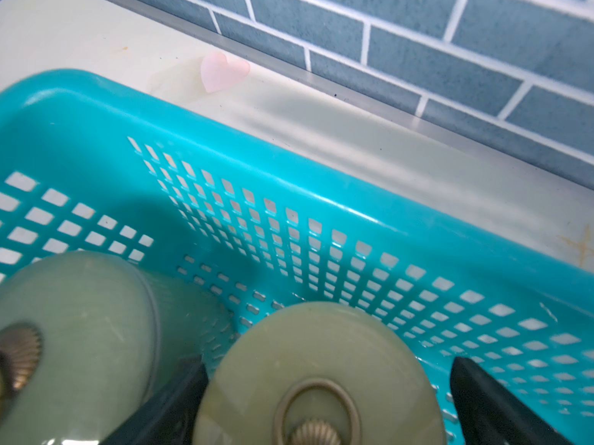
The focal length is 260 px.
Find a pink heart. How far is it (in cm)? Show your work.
Location: (224, 71)
Endpoints: (200, 75), (249, 62)
Apparent span = √((249 − 200)² + (75 − 62)²) = 51 px
True span ≈ 5.3 cm
Depth = focal length × true span / apparent span = 260 × 5.3 / 51 = 27.0 cm
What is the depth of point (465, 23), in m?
0.19
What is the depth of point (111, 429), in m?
0.09
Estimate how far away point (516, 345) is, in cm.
11.6
